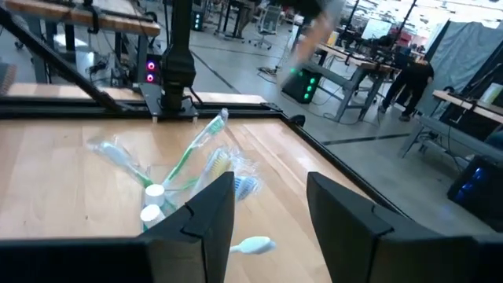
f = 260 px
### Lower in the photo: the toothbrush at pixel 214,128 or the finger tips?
the finger tips

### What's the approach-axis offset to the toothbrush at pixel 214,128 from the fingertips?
10.2 inches

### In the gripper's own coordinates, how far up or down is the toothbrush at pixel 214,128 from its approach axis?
2.4 inches down

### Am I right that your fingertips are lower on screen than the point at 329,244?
no

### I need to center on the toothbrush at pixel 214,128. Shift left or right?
left

